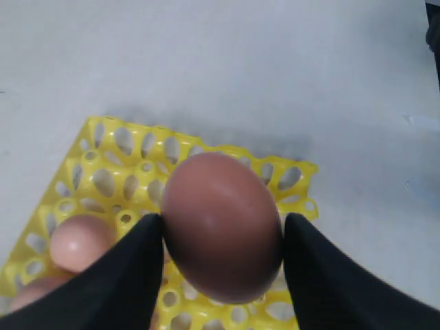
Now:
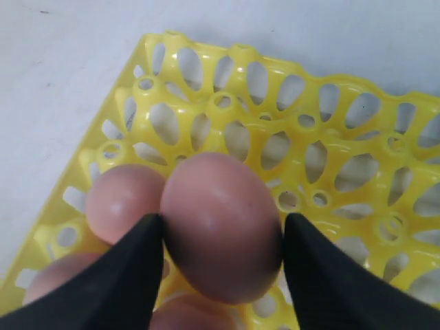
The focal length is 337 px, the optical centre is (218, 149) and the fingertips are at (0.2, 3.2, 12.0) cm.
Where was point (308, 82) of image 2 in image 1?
[205, 150]
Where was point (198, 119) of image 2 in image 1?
[129, 178]
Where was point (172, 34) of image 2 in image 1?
[110, 119]
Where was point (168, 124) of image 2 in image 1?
[106, 183]
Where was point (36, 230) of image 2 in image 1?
[6, 266]
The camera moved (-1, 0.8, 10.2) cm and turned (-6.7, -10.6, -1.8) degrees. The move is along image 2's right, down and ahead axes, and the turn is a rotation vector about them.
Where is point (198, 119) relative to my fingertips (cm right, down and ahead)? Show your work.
Match in image 1: (129, 178)
Lens distortion: small, but there's too little parallax to triangulate reliably
Estimated depth ≈ 21.7 cm
Right of the camera = (x − centre x) × depth ÷ focal length = (198 − 218) × 21.7 ÷ 337 = -1.3 cm
Down from the camera = (y − centre y) × depth ÷ focal length = (119 − 149) × 21.7 ÷ 337 = -1.9 cm
From the fingertips = (right, down, depth) − fingertips = (-1.3, -1.9, 21.7) − (0.2, 3.2, 12.0) = (-1.5, -5.1, 9.7) cm
Would closing now pinch that exact spot? no
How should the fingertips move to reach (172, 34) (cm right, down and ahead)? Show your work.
Match in image 1: (110, 119)
Lens distortion: small
Without the rotation = (110, 119) rotated by (6.7, 10.6, 1.8) degrees = (176, 78)
Disparity in y = 78 − 34 = 44 px
Pixels from centre = 78 − 149 = -71 px
Depth = (focal length × move down − pixels from centre × move ahead) ÷ disparity = (337 × 0.8 − (-71) × 10.2) ÷ 44 = (269.6 − (-724.2)) ÷ 44 = 993.8 ÷ 44 = 22.6 cm
Right of the camera = (x − centre x) × depth ÷ focal length = (172 − 218) × 22.6 ÷ 337 = -3.1 cm
Down from the camera = (y − centre y) × depth ÷ focal length = (34 − 149) × 22.6 ÷ 337 = -7.7 cm
From the fingertips = (right, down, depth) − fingertips = (-3.1, -7.7, 22.6) − (0.2, 3.2, 12.0) = (-3.3, -10.9, 10.6) cm
Would closing now pinch that exact spot? no
